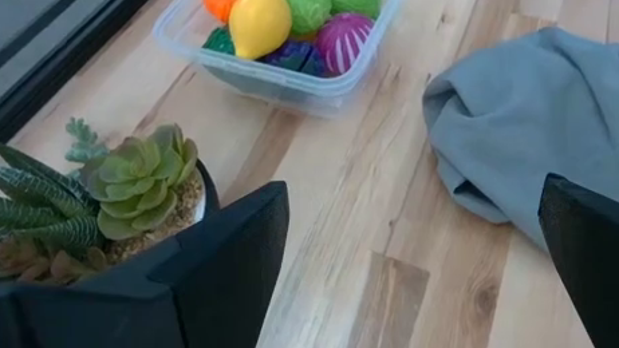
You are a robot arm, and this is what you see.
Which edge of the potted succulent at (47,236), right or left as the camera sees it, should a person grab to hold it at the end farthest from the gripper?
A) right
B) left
B
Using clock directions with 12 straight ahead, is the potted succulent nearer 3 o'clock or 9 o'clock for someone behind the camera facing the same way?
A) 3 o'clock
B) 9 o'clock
B
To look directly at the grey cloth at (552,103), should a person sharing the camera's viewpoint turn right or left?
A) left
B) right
B
